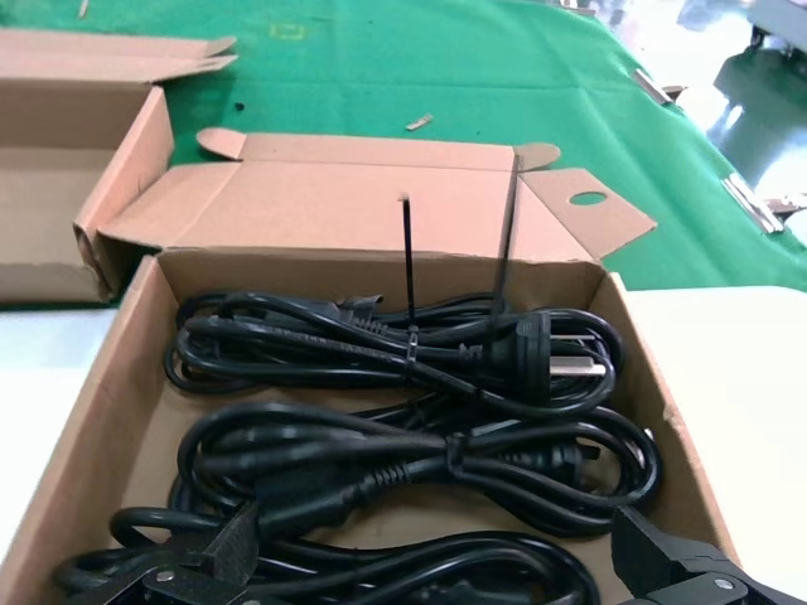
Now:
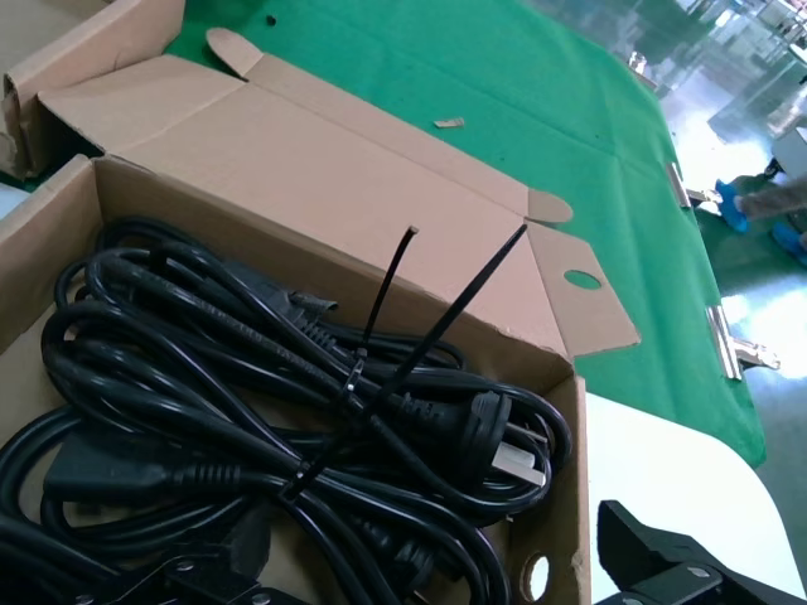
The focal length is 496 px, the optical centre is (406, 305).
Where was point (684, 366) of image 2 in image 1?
[720, 238]
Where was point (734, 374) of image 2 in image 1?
[773, 228]
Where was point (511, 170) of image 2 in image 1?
[489, 138]
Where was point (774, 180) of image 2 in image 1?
[764, 46]
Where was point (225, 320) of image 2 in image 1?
[300, 333]
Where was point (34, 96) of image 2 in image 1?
[96, 232]
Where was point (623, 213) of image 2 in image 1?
[607, 132]
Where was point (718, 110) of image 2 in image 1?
[680, 7]
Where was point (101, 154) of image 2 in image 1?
[160, 250]
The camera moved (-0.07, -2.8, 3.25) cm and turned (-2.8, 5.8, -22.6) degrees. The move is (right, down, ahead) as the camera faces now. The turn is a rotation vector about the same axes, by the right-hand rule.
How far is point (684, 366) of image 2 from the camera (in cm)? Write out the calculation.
Match in image 1: (720, 238)
Lens distortion: small
Without the rotation = (720, 238) rotated by (2.8, -5.8, 22.6) degrees = (661, 328)
Shift in y = 328 - 366 = -38 px
Pixels from centre = 328 - 305 = 23 px
Depth = (focal length * move down - pixels from centre * move ahead) / shift = (496 * (-2.8) - 23 * 3.25) / (-38) = (-1388.8 - 74.75) / (-38) = -1463.55 / (-38) = 38.5 cm
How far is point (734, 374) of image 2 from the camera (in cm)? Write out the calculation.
Match in image 1: (773, 228)
Lens distortion: small
Without the rotation = (773, 228) rotated by (2.8, -5.8, 22.6) degrees = (708, 338)
Shift in y = 338 - 374 = -36 px
Pixels from centre = 338 - 305 = 33 px
Depth = (focal length * move down - pixels from centre * move ahead) / shift = (496 * (-2.8) - 33 * 3.25) / (-36) = (-1388.8 - 107.25) / (-36) = -1496.05 / (-36) = 41.6 cm
